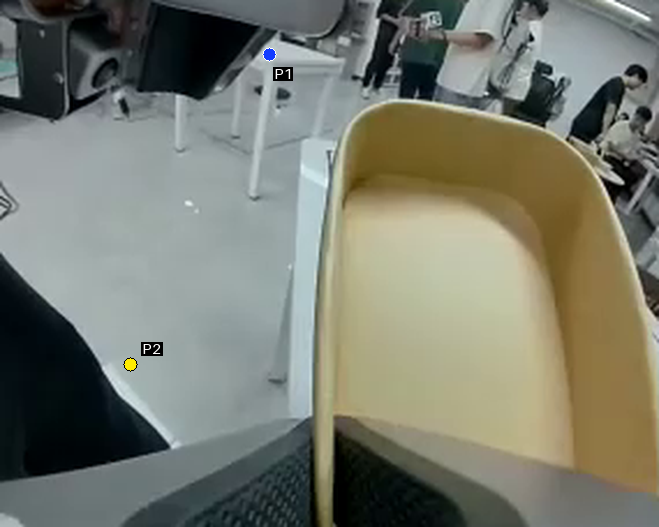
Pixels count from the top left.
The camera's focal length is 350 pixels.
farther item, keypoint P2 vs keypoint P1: keypoint P1
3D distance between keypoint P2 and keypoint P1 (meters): 1.5
